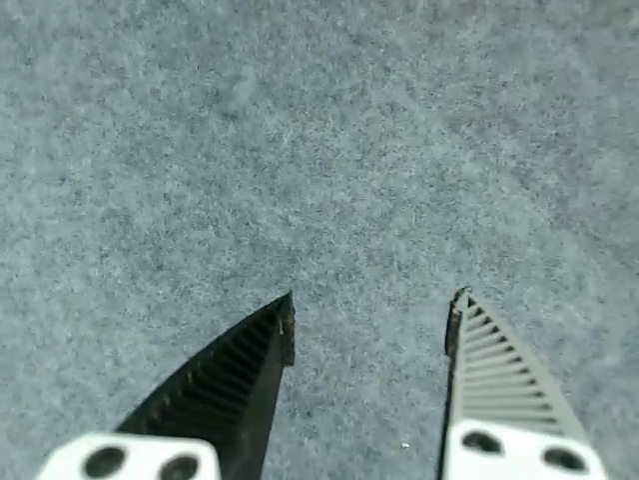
**If I'm looking through this camera, how far away is the spot at pixel (26,384)?**
8.3 inches.

**Need depth of the spot at pixel (312,221) from the camera.**
7.7 inches.

**camera distance: the spot at pixel (217,432) less than the spot at pixel (457,55)? (Y/N)**
Y.

**Where along the depth axis is the spot at pixel (616,188), counting from the camera?**
7.3 inches.

**please estimate depth for the spot at pixel (143,91)**
7.9 inches.

**depth of the spot at pixel (612,279)**
7.4 inches.

**Compute the norm of the vector from the spot at pixel (217,432) to the spot at pixel (616,188).**
7.2 inches.

